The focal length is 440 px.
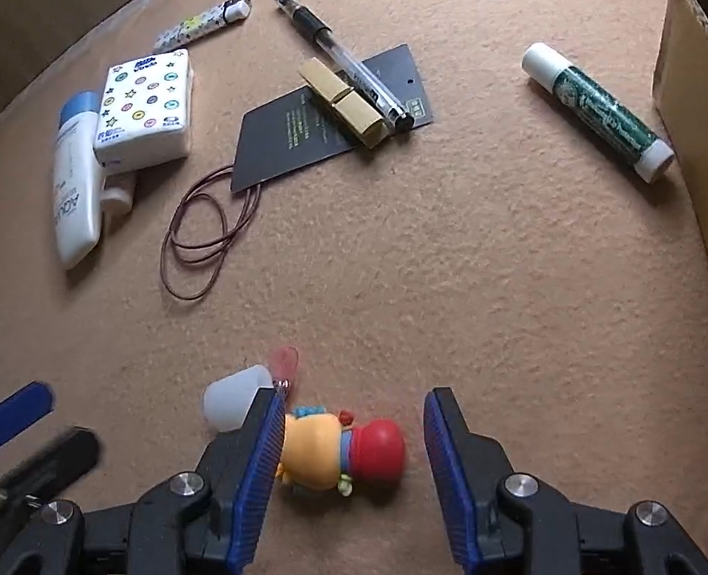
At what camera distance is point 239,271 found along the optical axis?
192mm

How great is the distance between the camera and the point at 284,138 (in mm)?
201

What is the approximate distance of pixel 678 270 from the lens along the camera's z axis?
0.401ft

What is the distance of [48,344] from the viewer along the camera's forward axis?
24.5 centimetres

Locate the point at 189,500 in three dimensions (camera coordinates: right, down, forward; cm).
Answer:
(-3.0, 3.9, 7.2)

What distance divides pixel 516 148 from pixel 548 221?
0.033 meters

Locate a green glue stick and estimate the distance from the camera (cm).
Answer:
[596, 111], 13.4 cm

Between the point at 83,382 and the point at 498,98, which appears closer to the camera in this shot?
the point at 498,98

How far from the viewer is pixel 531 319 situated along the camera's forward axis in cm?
14.0

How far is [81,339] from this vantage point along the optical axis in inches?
9.03

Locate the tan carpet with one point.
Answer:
[495,291]

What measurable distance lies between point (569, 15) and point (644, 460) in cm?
18.8

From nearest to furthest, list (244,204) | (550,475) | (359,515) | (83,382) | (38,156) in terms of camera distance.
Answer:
(550,475) < (359,515) < (244,204) < (83,382) < (38,156)

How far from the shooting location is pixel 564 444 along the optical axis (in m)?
0.125

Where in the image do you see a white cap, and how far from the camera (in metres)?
(235,399), 0.161 metres

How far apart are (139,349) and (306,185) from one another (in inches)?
4.64

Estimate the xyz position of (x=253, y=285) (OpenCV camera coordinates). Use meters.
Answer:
(-0.043, -0.001, 0.187)

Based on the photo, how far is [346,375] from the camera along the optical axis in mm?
161

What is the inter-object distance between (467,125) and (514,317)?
0.080m

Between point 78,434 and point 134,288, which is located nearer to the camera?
point 78,434
